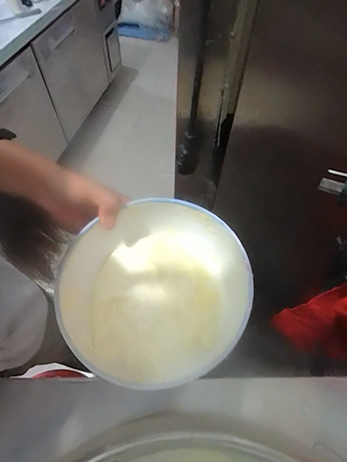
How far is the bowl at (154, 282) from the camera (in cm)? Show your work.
Endpoints: (53, 293), (253, 293)
Real size ≈ 20.5 cm
Size in the image = 253 − 53 = 200 px
Focal length ≈ 270 px
Distance from the camera = focal length × real size / size in the image = 270 × 20.5 / 200 = 27.7 cm
